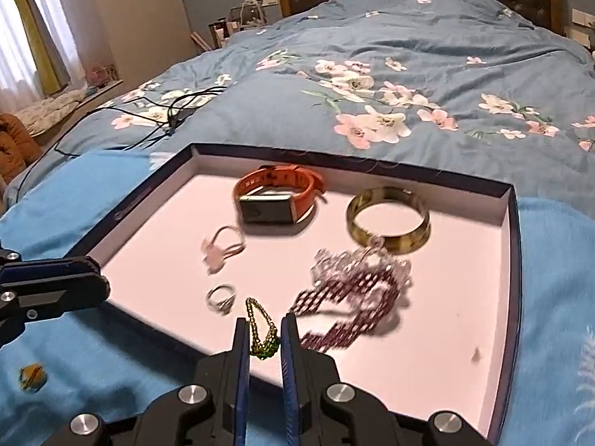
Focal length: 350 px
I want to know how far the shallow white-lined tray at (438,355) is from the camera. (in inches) 6.4
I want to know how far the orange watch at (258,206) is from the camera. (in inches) 10.1
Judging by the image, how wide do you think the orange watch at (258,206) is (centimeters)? 6.8
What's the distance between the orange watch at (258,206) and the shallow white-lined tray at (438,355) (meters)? 0.160
